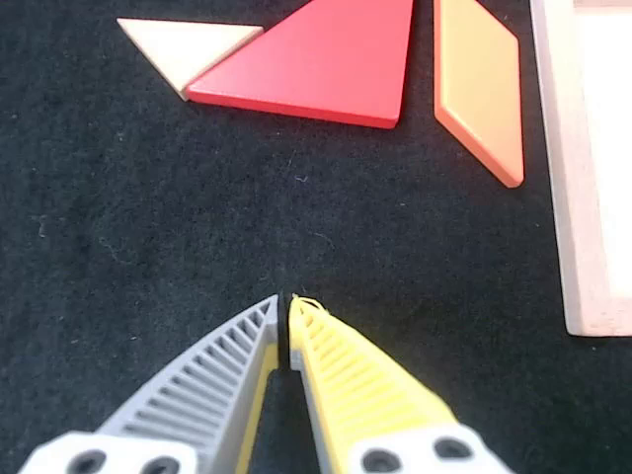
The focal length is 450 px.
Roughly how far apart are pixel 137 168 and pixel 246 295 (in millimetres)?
56

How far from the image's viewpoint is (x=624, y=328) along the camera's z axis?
132mm

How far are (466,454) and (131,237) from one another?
116mm

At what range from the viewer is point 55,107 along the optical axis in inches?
6.04

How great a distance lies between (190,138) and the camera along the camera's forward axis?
0.494ft

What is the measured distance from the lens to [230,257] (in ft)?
0.479

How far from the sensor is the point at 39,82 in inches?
6.07

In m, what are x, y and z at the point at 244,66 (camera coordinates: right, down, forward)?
(-0.021, -0.056, 0.152)

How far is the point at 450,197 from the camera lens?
0.480 ft

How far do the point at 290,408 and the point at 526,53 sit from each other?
0.139 m

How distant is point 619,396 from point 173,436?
0.134m

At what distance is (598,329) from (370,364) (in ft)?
0.260

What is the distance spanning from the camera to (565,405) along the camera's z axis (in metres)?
0.138

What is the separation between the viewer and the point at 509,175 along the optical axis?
14.3 centimetres

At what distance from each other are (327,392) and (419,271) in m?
0.063

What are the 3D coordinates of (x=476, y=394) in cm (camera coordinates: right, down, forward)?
(5.3, 5.0, 13.9)

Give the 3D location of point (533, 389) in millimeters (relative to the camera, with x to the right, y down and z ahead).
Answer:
(70, 48, 138)

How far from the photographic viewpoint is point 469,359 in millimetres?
140
